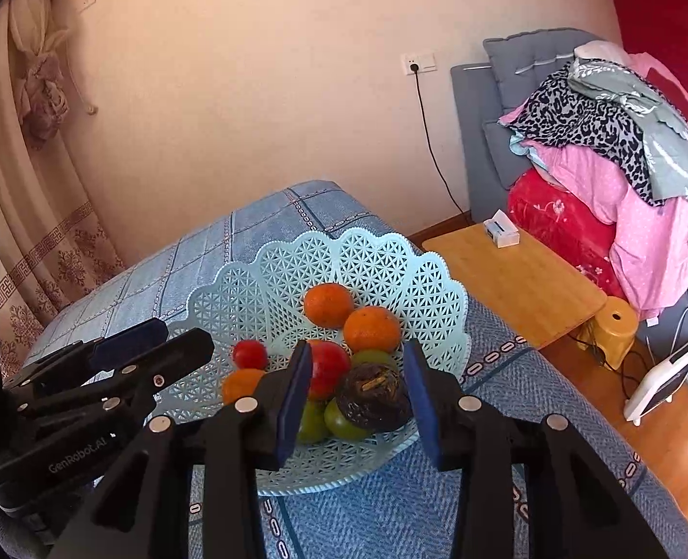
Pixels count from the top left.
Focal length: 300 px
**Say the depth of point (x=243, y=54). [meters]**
That's 0.854 m.

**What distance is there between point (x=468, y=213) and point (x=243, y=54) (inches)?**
Best guess: 54.8 in.

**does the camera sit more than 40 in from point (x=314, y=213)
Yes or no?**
No.

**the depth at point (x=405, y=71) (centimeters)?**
106.4 cm or so.

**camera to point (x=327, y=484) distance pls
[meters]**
0.097 m from the camera.

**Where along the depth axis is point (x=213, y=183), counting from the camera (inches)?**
That's 42.8 in.

